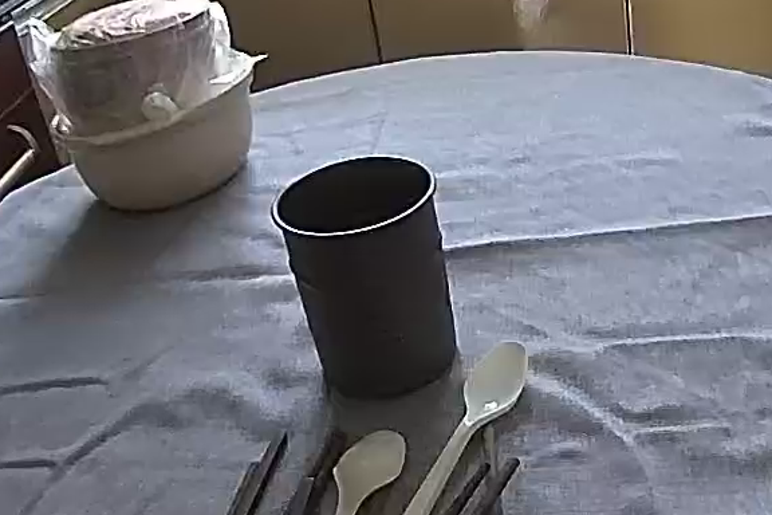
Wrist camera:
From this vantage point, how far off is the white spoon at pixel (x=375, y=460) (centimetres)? Its depth is about 38.7 centimetres.
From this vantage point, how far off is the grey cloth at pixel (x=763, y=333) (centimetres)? Its depth is about 42.1 centimetres.
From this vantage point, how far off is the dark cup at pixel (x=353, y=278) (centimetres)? Its depth is about 38.5 centimetres.
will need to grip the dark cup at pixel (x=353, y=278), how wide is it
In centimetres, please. roughly 7.2 centimetres
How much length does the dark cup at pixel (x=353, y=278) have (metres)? About 0.123 metres, I think.
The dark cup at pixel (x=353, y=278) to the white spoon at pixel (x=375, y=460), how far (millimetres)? Roughly 87 millimetres in a straight line.
